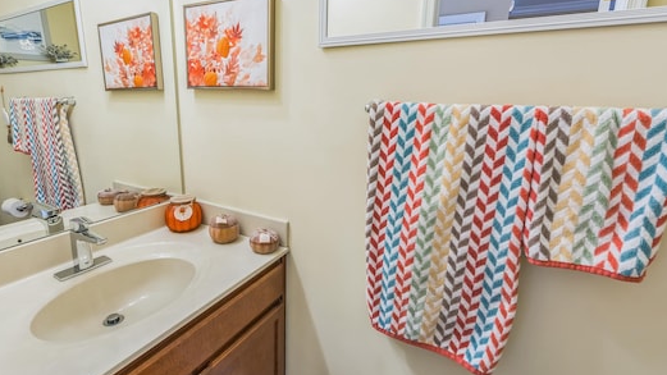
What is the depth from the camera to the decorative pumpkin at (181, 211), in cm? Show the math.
Edge pixels: (164, 214), (203, 214)
Physical size across the line of sight ≈ 16.9 cm
Size in pixels = 203 - 164 = 39 px
Focal length ≈ 320 px
Depth = focal length · physical size / size in pixels = 320 · 16.9 / 39 = 138.7 cm
